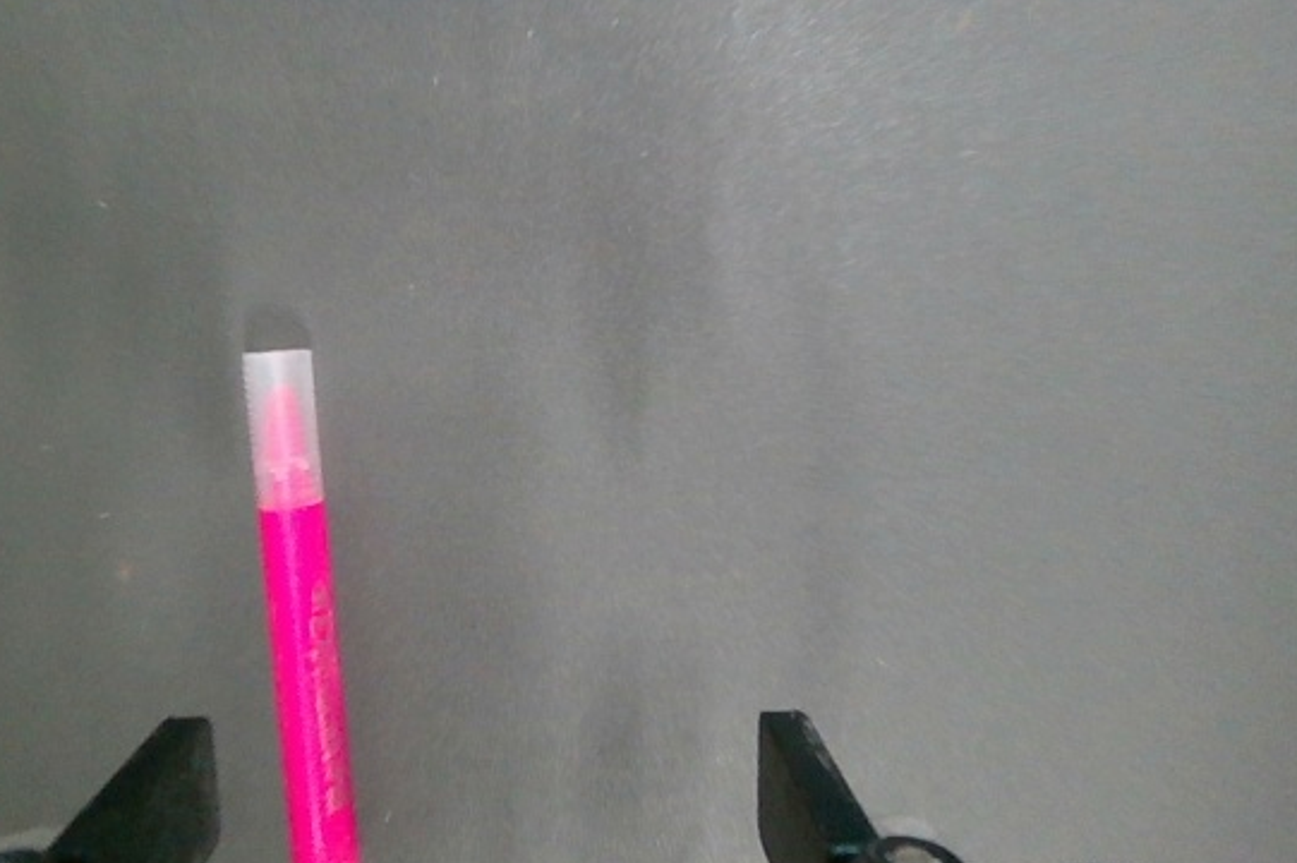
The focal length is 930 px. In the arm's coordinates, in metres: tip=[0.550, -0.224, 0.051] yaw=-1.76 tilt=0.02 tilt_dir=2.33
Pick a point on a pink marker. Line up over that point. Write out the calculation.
Pink marker: at (279, 377)
Where the gripper would land: (509, 657)
Error right in the image ≈ -0.050 m
Error up in the image ≈ 0.069 m
Image right, in the arm's axes = (cos(yaw), sin(yaw)) = (cos(-1.76), sin(-1.76)) = (-0.188, -0.982)
Image up, in the arm's axes = (-sin(yaw), cos(yaw)) = (0.982, -0.188)
Move = error right · image right + error up · image up = -0.050 · (-0.188, -0.982) + 0.069 · (0.982, -0.188) = (0.077, 0.036) m
New position = tip + move = (0.550, -0.224) + (0.077, 0.036) = (0.627, -0.188) m
Length of the move = √(0.077² + 0.036²) = 0.085 m
Lined up before moving (within 0.02 m)? 0.085 ≥ 0.02, so no
